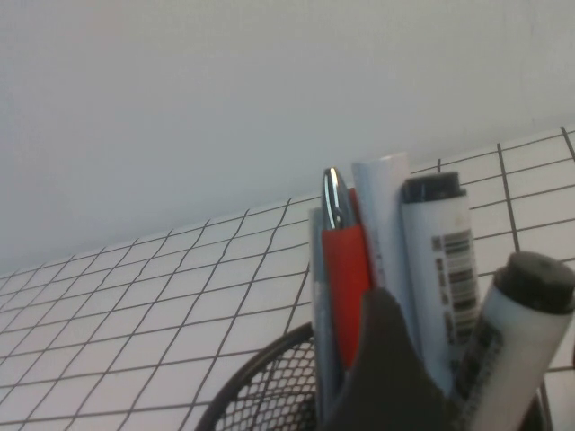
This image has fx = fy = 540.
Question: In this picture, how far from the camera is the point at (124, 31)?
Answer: 0.531 m

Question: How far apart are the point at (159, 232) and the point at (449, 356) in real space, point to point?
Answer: 0.564 m

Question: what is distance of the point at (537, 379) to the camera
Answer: 0.108 m

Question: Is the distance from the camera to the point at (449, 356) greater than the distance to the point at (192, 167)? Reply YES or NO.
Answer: NO

